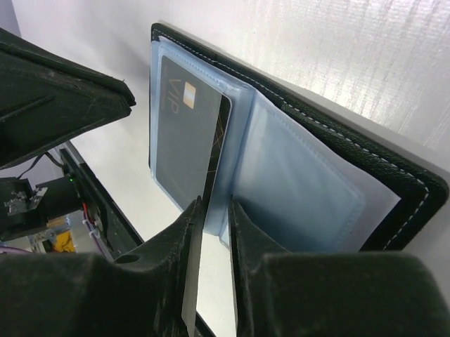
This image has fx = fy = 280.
> How far is the black card located at column 194, row 111 from my fingertips?
[1] 51mm
[2] 88mm
1
> How far is the card holder located at column 378, row 198 from my fingertips?
[1] 172mm
[2] 85mm
2
